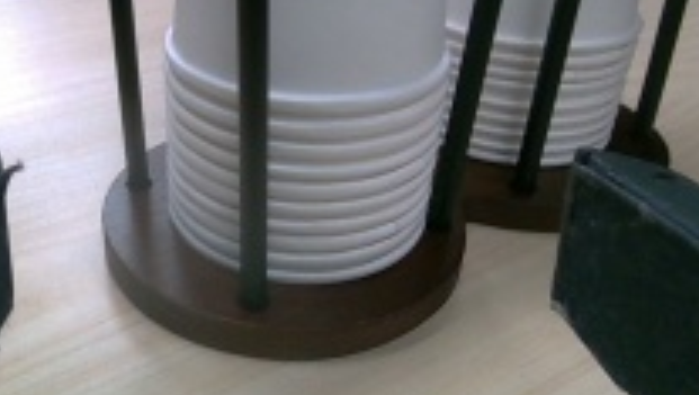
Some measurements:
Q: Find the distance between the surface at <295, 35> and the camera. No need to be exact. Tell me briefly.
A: 0.16 m, roughly.
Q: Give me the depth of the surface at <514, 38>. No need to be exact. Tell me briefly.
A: Roughly 0.23 m.
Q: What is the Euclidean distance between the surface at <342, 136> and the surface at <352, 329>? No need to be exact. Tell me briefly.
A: Looks like 0.05 m.
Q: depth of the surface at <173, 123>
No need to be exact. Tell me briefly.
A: 0.19 m, roughly.
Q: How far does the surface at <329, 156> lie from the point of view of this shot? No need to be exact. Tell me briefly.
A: 0.17 m, roughly.
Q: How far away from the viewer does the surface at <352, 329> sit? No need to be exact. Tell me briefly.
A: Around 0.19 m.
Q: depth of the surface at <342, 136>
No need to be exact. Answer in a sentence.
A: That's 0.17 m.
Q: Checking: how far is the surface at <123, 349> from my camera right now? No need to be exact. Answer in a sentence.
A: I'd estimate 0.18 m.
